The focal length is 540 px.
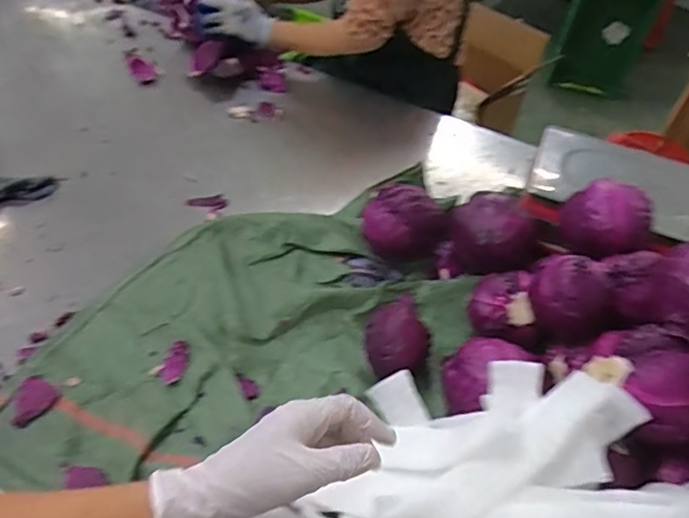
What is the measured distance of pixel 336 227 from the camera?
0.905 m

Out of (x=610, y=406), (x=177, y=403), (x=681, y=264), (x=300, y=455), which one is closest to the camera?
(x=300, y=455)

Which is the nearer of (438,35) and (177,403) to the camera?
(177,403)

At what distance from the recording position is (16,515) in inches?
12.58

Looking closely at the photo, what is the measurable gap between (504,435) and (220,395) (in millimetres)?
355

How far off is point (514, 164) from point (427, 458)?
762 millimetres

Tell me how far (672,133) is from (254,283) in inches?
95.98

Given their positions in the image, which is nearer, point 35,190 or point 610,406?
point 610,406

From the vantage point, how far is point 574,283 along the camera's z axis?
2.000ft

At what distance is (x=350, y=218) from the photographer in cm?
91.2

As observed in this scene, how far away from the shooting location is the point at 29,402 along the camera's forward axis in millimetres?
664

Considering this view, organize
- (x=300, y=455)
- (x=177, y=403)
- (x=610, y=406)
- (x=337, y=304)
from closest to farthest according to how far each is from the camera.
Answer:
(x=300, y=455)
(x=610, y=406)
(x=177, y=403)
(x=337, y=304)

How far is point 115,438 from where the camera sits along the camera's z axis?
64.5cm

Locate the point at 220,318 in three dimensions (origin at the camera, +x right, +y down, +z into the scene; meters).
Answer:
(-0.174, 0.083, 0.759)

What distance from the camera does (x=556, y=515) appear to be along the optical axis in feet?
1.589

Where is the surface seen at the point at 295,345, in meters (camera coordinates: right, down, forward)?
(-0.069, 0.120, 0.751)

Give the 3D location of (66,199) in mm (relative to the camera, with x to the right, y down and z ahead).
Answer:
(-529, -112, 1025)

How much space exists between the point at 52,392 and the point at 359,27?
3.108 ft

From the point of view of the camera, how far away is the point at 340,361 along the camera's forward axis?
73.1 cm

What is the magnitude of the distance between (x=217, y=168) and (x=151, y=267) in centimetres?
26.9

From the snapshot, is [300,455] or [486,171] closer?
[300,455]

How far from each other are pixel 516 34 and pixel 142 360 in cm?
170.7

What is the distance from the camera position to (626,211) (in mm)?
727
